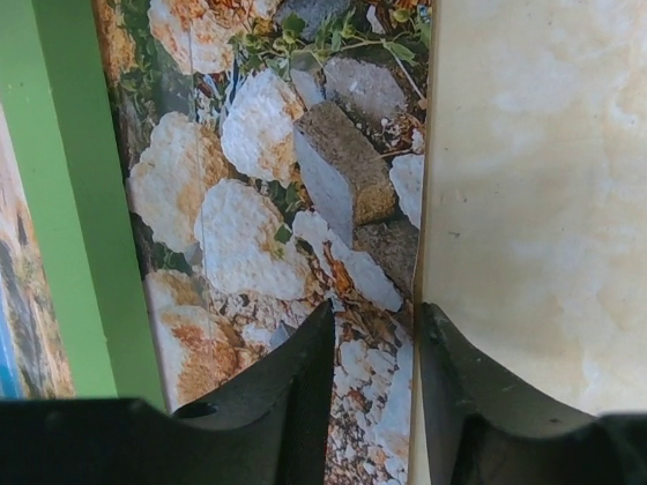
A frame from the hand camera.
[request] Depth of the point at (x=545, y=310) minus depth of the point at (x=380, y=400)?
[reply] -2.8 cm
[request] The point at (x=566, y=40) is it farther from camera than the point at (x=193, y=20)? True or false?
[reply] false
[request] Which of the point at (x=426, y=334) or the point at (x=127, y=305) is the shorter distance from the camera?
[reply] the point at (x=426, y=334)
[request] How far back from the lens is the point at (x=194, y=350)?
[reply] 19.0 cm
